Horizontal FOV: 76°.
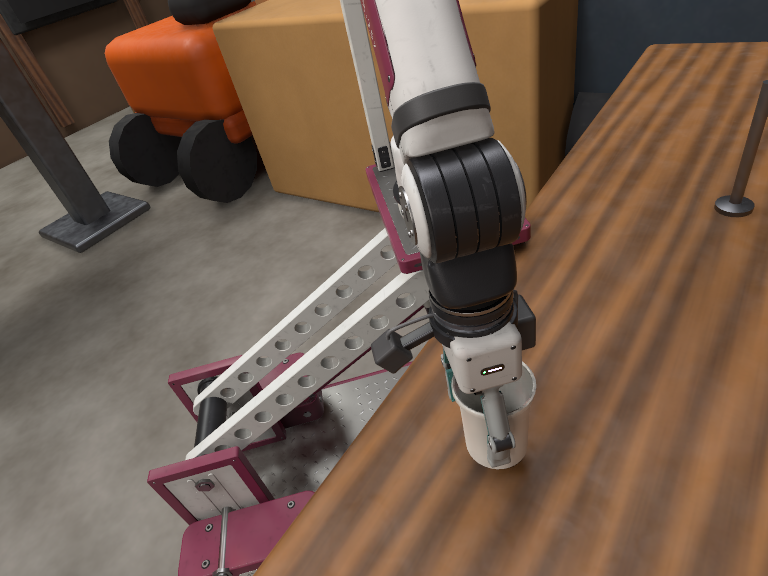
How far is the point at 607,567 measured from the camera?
42.7 cm

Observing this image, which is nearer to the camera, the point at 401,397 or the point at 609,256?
the point at 401,397

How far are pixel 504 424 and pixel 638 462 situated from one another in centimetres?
18.2

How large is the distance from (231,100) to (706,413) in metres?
2.841

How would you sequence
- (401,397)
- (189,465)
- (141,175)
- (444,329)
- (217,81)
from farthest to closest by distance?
(141,175) > (217,81) > (189,465) > (401,397) > (444,329)

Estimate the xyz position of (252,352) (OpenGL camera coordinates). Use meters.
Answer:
(-0.283, -0.139, -1.064)

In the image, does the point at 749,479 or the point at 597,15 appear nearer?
the point at 749,479

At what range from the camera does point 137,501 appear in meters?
1.560

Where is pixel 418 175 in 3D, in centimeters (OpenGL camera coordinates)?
(2.1, 6.8, -29.9)

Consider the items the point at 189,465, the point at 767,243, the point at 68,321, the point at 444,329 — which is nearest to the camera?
the point at 444,329

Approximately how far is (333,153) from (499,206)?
2303mm

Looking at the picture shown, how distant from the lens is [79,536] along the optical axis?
59.33 inches

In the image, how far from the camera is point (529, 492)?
1.604 ft

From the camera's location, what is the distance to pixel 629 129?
1.004 m

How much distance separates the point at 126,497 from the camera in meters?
1.579

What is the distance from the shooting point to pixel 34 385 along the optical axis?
2.088m

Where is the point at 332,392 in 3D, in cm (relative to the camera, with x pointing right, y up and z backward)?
(-14.9, -30.2, -142.9)

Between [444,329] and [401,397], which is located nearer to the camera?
[444,329]

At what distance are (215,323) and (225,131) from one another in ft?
4.193

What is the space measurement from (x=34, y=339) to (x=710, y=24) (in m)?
3.046

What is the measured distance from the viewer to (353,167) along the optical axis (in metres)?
2.472

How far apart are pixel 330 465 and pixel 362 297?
947mm

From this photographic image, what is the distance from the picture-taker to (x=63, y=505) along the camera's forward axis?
1603 millimetres
